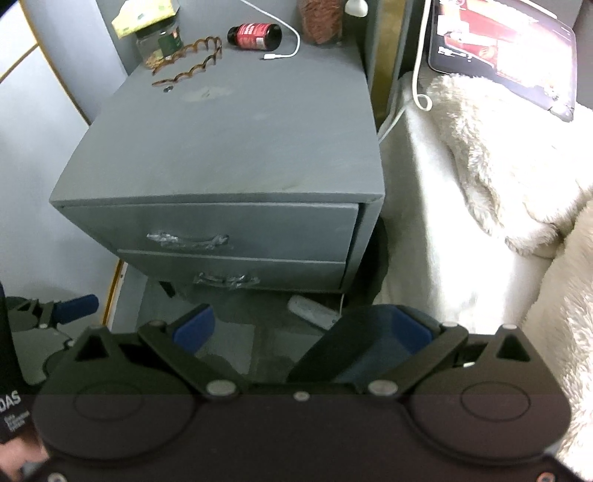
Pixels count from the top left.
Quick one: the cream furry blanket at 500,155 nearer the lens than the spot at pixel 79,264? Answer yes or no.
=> Yes
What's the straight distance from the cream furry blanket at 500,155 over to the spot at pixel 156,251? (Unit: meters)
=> 0.554 m
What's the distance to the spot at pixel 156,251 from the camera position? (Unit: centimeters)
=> 45.9 cm
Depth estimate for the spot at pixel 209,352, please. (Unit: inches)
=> 27.8 in
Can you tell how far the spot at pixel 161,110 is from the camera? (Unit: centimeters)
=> 36.6 cm
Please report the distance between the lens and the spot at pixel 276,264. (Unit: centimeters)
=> 47.4 cm
